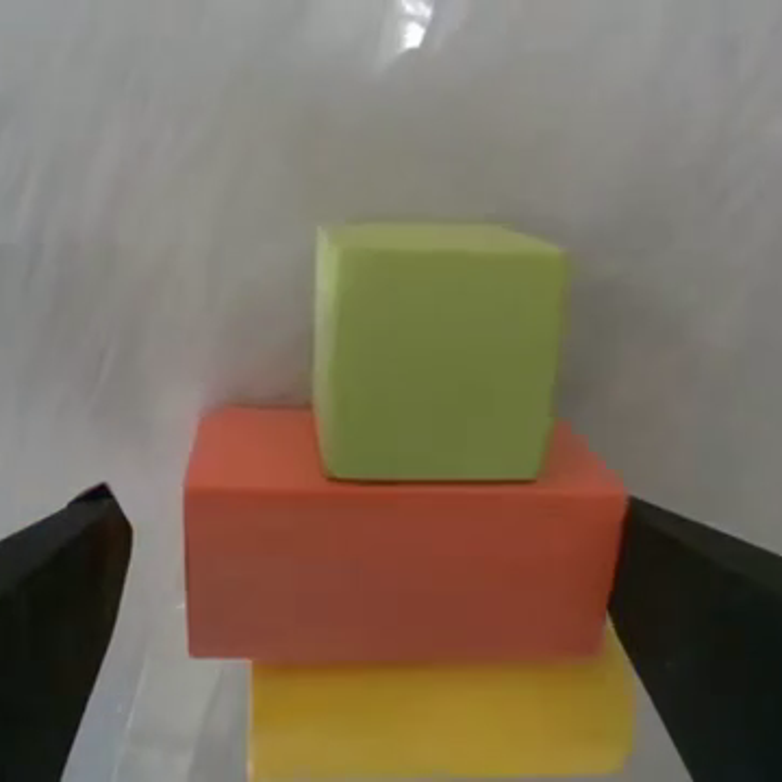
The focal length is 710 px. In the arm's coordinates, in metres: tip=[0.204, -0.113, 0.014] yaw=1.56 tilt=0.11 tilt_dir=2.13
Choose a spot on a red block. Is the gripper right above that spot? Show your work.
Red block: at (402, 541)
Going straight down, the gripper lands at: (364, 520)
Offset right in the picture ≈ 0.002 m
Offset up in the picture ≈ 0.005 m (measured in the arm's xy plane; from this camera angle, the point appears below the landing spot)
Picture right, in the arm's axes = (cos(yaw), sin(yaw)) = (cos(1.56), sin(1.56)) = (0.011, 1.000)
Picture up, in the arm's axes = (-sin(yaw), cos(yaw)) = (-1.000, 0.011)
Move = offset right × picture right + offset up × picture up = 0.002 × (0.011, 1.000) + 0.005 × (-1.000, 0.011) = (-0.005, 0.002) m
New position = tip + move = (0.204, -0.113) + (-0.005, 0.002) = (0.199, -0.111) m
Length of the move = √((-0.005)² + 0.002²) = 0.005 m
Lined up (within 0.02 m)? 0.005 < 0.02, so yes
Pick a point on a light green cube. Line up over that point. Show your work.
Light green cube: at (437, 346)
Going straight down, the gripper lands at: (364, 520)
Offset right in the picture ≈ 0.006 m
Offset up in the picture ≈ 0.031 m
Picture right, in the arm's axes = (cos(yaw), sin(yaw)) = (cos(1.56), sin(1.56)) = (0.011, 1.000)
Picture up, in the arm's axes = (-sin(yaw), cos(yaw)) = (-1.000, 0.011)
Move = offset right × picture right + offset up × picture up = 0.006 × (0.011, 1.000) + 0.031 × (-1.000, 0.011) = (-0.031, 0.006) m
New position = tip + move = (0.204, -0.113) + (-0.031, 0.006) = (0.173, -0.107) m
Length of the move = √((-0.031)² + 0.006²) = 0.032 m
Lined up before moving (within 0.02 m)? 0.032 ≥ 0.02, so no
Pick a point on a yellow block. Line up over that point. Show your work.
Yellow block: at (435, 717)
Going straight down, the gripper lands at: (364, 520)
Offset right in the picture ≈ 0.007 m
Offset up in the picture ≈ -0.022 m
Picture right, in the arm's axes = (cos(yaw), sin(yaw)) = (cos(1.56), sin(1.56)) = (0.011, 1.000)
Picture up, in the arm's axes = (-sin(yaw), cos(yaw)) = (-1.000, 0.011)
Move = offset right × picture right + offset up × picture up = 0.007 × (0.011, 1.000) + (-0.022) × (-1.000, 0.011) = (0.022, 0.007) m
New position = tip + move = (0.204, -0.113) + (0.022, 0.007) = (0.226, -0.106) m
Length of the move = √(0.022² + 0.007²) = 0.023 m
Lined up before moving (within 0.02 m)? 0.023 ≥ 0.02, so no
